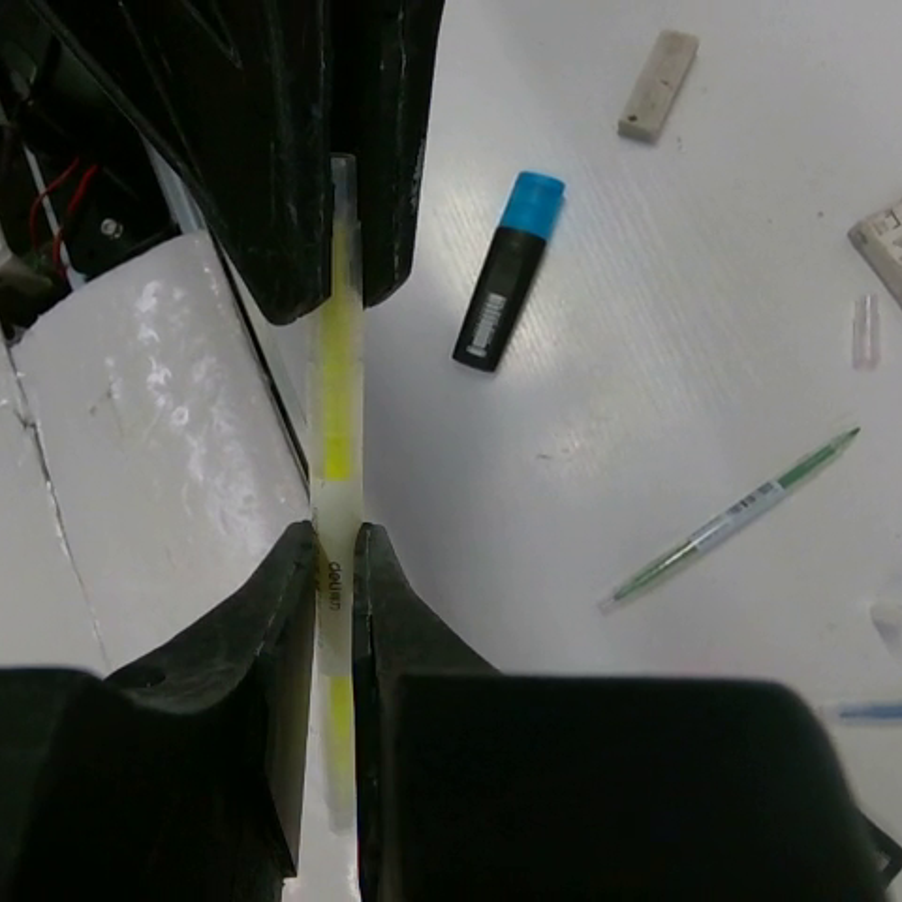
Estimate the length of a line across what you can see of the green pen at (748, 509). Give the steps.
Actual size: about 14.3 cm
Opposite edges: (603, 608), (856, 436)
Apparent size = sqrt((856 - 603)^2 + (608 - 436)^2) = 306 px
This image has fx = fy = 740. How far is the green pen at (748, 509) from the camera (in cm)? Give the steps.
Distance = focal length * actual size / apparent size = 740 * 14.3 / 306 = 34.6 cm
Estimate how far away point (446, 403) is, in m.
0.390
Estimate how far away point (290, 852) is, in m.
0.082
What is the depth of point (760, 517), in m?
0.348
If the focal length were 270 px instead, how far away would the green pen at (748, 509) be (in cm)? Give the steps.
Distance = focal length * actual size / apparent size = 270 * 14.3 / 306 = 12.6 cm
